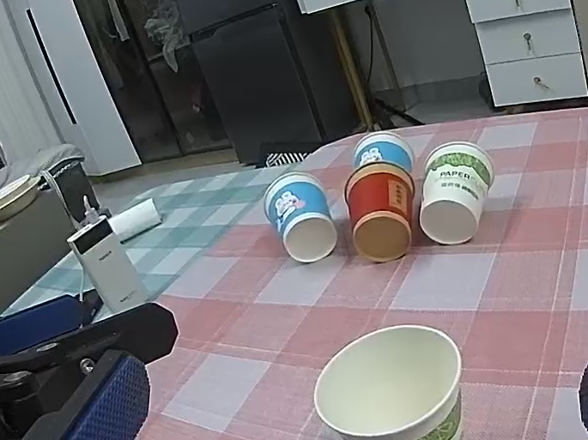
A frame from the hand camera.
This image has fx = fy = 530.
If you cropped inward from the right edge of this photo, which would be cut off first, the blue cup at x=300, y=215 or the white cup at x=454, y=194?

the white cup

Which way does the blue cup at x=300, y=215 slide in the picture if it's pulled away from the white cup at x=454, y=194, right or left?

left

